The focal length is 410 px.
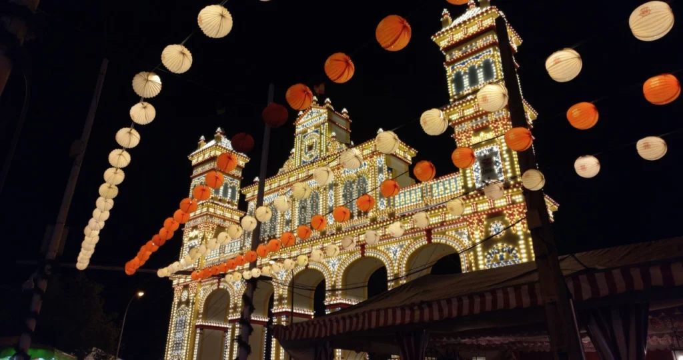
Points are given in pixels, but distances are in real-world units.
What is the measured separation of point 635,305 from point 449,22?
14125mm

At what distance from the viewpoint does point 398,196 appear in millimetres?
16719

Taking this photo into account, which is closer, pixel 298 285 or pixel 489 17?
pixel 489 17

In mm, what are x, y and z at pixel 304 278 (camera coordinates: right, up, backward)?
(-1802, -4789, -19828)

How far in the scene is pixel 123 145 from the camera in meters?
8.95

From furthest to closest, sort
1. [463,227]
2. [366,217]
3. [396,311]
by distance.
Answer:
[366,217]
[463,227]
[396,311]

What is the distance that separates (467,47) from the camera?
50.9 feet

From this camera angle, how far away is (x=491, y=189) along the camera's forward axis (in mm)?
11367

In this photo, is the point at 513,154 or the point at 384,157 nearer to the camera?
the point at 513,154

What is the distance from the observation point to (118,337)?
88.5 feet

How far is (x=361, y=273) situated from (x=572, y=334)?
14.4 m

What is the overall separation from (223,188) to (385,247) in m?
13.1

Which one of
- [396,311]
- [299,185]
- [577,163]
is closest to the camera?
[396,311]

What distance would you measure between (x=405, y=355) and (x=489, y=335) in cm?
208

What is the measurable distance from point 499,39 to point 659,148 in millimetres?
4185

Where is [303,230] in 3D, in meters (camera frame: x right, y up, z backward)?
(-1.38, -1.81, -14.61)

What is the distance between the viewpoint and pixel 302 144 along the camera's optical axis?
2150 cm

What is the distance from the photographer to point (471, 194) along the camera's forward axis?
46.6 ft

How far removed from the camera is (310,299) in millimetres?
19734

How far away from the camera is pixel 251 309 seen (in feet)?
28.1

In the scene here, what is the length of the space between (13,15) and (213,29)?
3.78 meters

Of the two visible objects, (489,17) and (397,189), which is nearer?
(397,189)

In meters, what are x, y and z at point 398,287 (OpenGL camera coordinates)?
(1.18, -2.22, -8.40)
